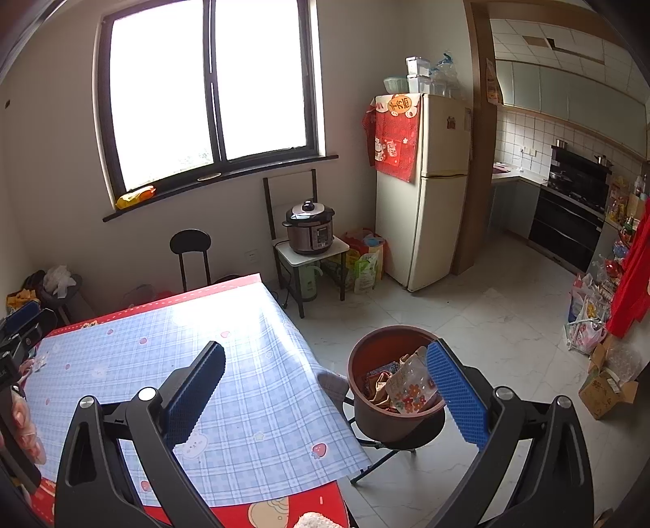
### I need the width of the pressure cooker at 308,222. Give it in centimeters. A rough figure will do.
27 cm or so.

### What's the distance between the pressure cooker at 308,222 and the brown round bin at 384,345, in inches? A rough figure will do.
35 in

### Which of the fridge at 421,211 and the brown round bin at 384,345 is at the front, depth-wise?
The brown round bin, it seems.

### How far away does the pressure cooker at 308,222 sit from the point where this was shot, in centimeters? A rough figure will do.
Estimated at 134 cm.

